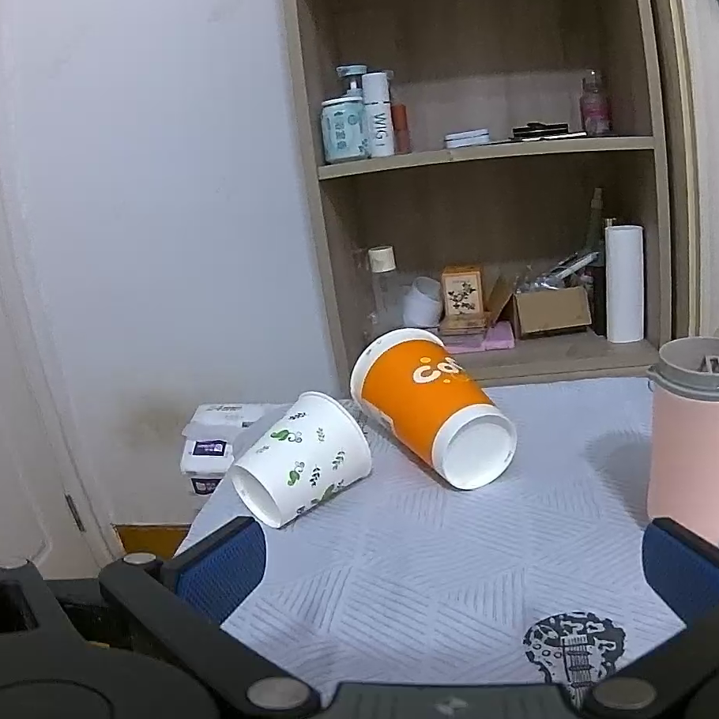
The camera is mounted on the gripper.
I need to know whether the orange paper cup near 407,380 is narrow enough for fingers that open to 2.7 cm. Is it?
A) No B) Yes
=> A
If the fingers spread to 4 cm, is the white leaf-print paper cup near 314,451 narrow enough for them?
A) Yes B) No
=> B
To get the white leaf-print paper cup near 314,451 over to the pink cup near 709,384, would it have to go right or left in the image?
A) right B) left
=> A
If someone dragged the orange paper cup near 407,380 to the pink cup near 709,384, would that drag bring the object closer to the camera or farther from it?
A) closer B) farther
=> A
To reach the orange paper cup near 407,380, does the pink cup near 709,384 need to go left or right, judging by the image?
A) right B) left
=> B
